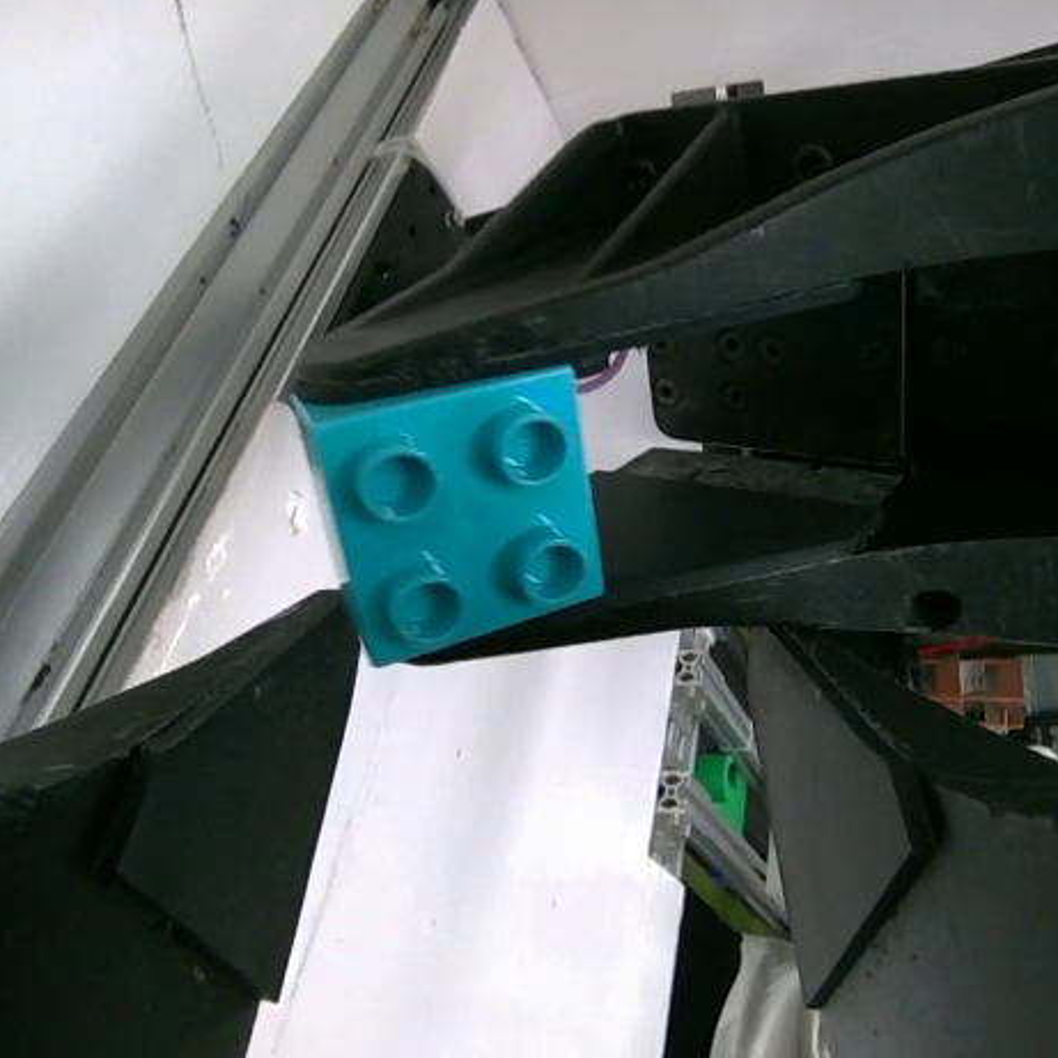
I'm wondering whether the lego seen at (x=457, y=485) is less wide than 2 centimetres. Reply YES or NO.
NO
